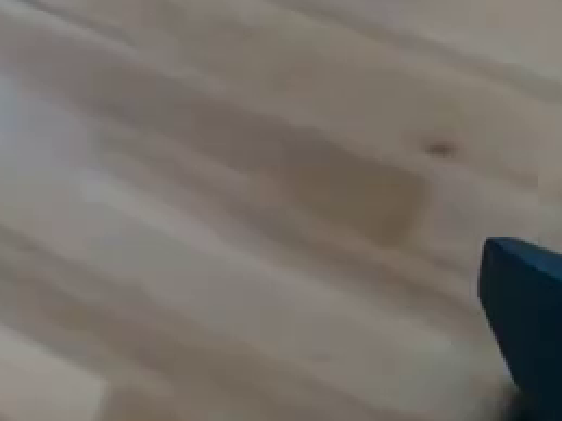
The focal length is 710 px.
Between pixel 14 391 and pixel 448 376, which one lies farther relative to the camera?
pixel 14 391

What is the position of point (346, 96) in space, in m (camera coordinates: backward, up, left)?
(-0.357, 0.057, -0.032)

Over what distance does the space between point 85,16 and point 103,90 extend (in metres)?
0.04

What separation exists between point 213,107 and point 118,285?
4.30 inches

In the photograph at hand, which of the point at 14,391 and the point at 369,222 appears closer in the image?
the point at 369,222

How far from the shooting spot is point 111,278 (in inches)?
14.90

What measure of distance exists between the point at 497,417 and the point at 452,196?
0.346 feet

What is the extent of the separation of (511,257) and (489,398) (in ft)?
0.89

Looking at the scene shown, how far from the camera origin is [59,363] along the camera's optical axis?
38.5cm

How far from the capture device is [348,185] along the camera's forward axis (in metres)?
0.36

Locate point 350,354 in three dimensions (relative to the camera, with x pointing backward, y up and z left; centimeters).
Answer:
(-36.5, -7.0, -3.2)

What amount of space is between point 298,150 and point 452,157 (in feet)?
0.24

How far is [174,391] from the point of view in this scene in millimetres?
378

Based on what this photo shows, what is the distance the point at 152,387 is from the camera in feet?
1.25

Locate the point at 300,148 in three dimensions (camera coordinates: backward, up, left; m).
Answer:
(-0.362, 0.032, -0.009)

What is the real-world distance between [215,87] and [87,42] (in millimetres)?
78

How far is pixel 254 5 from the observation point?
14.18 inches

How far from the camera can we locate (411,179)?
1.169 feet

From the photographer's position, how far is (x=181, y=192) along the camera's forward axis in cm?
37.1

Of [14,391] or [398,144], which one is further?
[14,391]

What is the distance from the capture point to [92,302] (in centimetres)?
38.1
